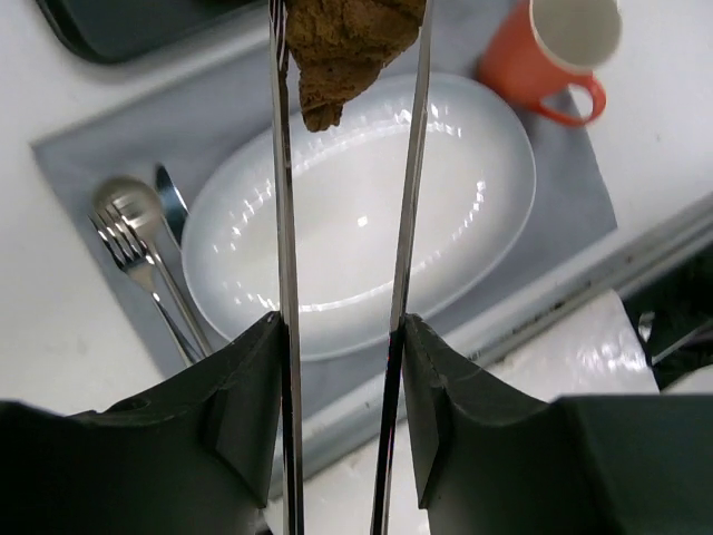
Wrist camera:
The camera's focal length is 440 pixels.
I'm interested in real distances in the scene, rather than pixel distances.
straight-line distance the point at (570,169) to the point at (490,40) - 14.9 centimetres
the point at (663,354) distance to camera - 46.5 centimetres
distance camera to the point at (422,159) - 39.4 centimetres
the point at (582,270) distance from lens - 44.3 centimetres
the point at (543,148) distance to camera - 42.5 centimetres
the point at (570,169) compared to the point at (341,129), nearer - the point at (341,129)
depth to the point at (490,40) - 41.7 centimetres
measured distance the point at (663,354) to the point at (341,129) - 41.3 centimetres
